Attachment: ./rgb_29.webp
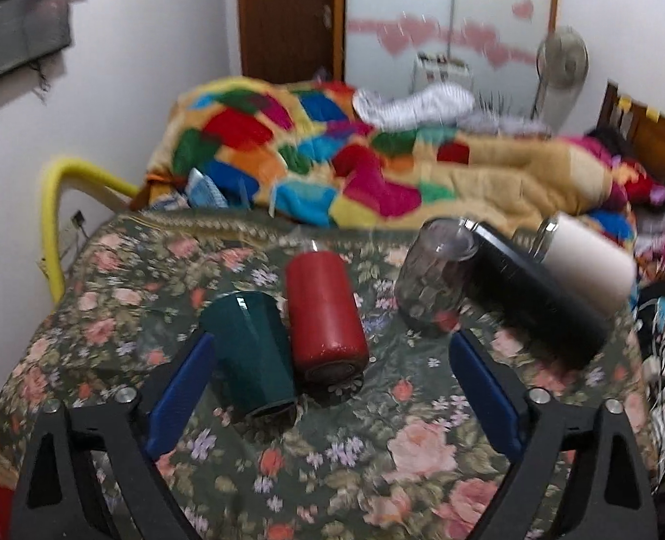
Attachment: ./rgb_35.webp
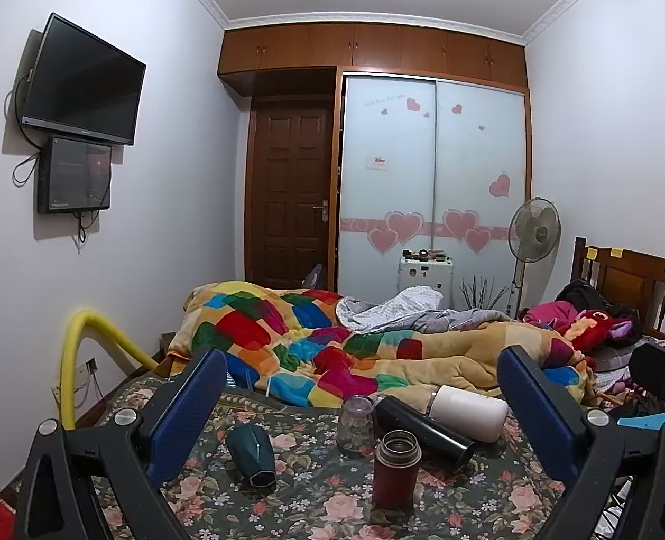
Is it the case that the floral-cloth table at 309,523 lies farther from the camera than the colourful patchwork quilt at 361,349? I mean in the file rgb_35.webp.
Nope
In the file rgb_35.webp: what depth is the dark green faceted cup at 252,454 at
Depth: 419 millimetres.
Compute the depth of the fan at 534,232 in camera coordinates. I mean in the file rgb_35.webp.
It's roughly 1752 millimetres from the lens.
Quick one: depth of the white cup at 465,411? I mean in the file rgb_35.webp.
Estimated at 485 millimetres.
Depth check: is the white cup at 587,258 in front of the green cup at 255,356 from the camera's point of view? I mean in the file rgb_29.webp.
Nope
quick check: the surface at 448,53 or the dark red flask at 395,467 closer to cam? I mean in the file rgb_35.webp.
That's the dark red flask at 395,467.
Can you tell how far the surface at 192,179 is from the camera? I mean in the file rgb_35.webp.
2195 millimetres, roughly.
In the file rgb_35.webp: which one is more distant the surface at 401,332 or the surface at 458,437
The more distant is the surface at 401,332.
